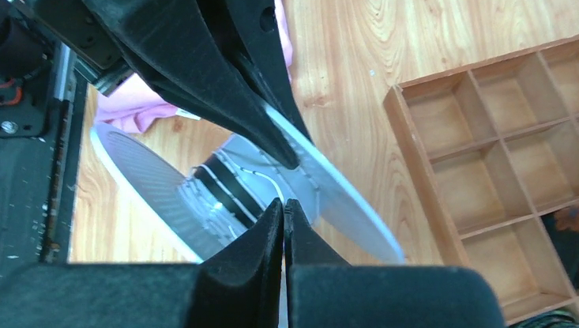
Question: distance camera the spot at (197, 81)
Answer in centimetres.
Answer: The depth is 11.1 cm.

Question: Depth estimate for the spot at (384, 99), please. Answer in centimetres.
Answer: Its depth is about 40.1 cm.

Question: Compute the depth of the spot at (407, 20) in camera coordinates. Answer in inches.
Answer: Looks like 17.3 in.

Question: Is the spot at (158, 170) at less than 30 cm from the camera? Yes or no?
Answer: yes

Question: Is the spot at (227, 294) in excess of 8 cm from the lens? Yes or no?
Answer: no

